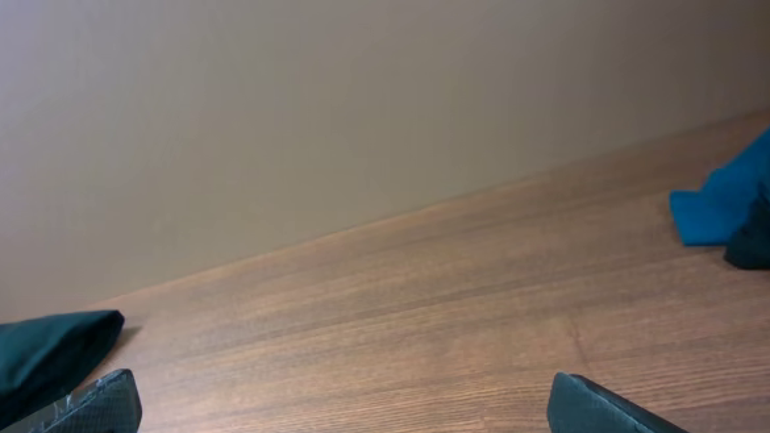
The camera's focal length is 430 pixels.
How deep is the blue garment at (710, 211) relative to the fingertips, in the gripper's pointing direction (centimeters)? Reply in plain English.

Something like 27.9 cm.

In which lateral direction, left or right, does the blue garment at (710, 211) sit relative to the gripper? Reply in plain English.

I'm going with right.

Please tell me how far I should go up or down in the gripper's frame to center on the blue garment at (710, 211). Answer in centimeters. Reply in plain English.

Move the gripper 6.4 cm down.

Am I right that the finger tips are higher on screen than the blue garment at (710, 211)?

No.

